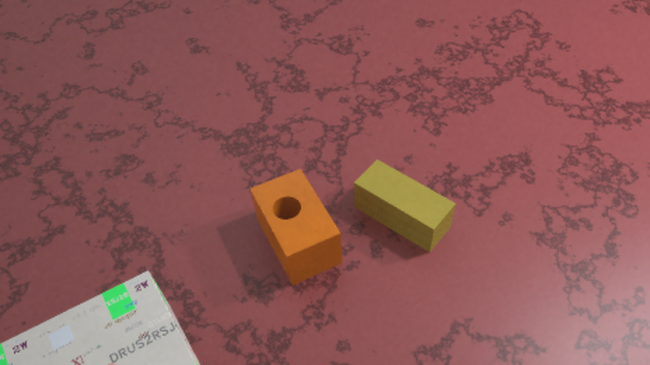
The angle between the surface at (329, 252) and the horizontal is 90°.
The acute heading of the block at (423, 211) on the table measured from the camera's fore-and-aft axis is 47°.
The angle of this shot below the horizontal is 50°.
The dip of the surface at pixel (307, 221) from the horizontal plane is 0°.
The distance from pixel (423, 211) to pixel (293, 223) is 126 mm.
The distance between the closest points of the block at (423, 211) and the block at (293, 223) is 43 mm.
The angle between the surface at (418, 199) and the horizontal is 0°.
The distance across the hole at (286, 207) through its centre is 27 mm.
